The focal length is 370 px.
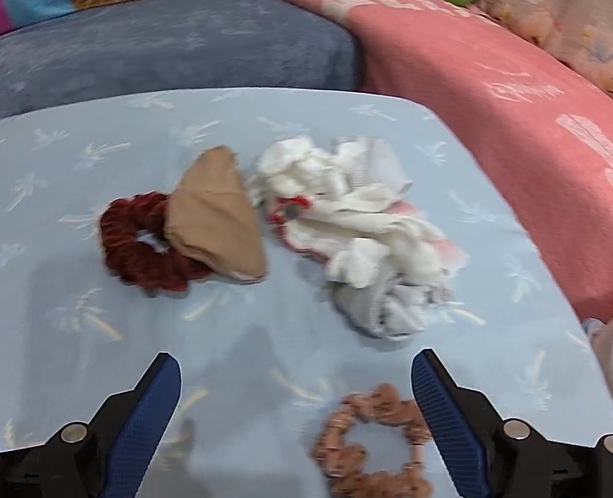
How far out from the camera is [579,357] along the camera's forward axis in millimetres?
249

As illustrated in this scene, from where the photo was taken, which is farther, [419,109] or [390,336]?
[419,109]

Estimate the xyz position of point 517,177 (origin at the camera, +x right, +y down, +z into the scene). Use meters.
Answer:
(0.300, -0.102, 0.464)

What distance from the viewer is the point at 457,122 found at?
1.723ft

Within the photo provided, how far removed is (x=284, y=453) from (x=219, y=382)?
5.4 centimetres

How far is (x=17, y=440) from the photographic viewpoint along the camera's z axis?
14.8cm

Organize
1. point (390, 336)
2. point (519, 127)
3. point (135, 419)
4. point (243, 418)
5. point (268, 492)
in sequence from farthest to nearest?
point (519, 127), point (390, 336), point (243, 418), point (268, 492), point (135, 419)

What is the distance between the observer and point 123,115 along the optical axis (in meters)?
0.344

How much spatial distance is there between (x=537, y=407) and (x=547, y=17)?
44.45 inches

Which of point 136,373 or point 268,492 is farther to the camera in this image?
point 136,373

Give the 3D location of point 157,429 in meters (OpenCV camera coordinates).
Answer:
(-0.041, 0.050, 0.090)

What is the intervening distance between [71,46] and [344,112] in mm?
461

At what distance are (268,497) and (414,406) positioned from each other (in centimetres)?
9.6

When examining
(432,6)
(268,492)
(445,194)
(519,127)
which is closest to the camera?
(268,492)

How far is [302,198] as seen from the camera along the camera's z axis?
9.89 inches

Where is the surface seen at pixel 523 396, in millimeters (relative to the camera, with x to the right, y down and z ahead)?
(156, 105, 221)

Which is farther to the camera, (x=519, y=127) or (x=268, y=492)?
(x=519, y=127)

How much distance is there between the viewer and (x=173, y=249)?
0.220 metres

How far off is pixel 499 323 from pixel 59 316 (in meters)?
0.315

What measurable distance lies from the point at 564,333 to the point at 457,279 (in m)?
0.115

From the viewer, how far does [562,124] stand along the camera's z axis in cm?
44.7

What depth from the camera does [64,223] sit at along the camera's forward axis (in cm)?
24.8

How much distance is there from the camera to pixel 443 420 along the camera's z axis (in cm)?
8.9
